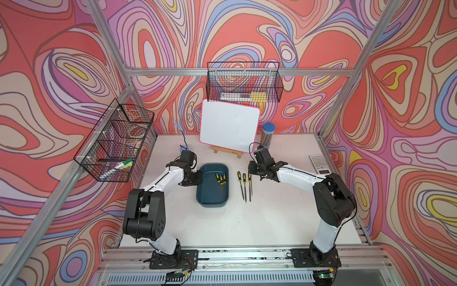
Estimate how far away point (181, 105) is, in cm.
108.7
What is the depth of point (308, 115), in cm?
116.4
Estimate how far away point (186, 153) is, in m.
0.76
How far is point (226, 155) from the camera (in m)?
1.08
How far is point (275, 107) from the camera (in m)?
1.11
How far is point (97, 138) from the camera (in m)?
0.68
